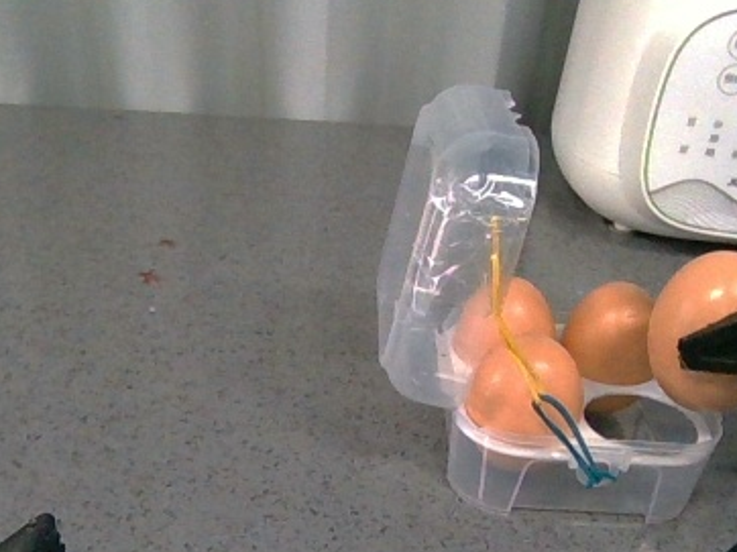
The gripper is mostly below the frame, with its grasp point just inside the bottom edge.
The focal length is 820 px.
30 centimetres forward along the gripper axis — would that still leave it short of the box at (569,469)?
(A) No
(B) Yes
A
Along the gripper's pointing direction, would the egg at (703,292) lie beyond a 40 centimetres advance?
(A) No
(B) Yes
A
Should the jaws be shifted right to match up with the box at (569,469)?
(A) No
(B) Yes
B
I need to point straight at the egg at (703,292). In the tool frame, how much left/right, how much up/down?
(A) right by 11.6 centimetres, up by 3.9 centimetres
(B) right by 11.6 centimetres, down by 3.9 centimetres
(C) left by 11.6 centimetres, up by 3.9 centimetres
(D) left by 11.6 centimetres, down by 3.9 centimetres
B
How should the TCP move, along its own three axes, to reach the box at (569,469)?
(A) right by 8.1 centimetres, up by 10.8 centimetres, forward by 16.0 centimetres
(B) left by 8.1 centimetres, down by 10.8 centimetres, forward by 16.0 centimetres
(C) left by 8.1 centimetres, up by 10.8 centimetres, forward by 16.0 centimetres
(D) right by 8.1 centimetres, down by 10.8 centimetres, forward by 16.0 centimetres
D
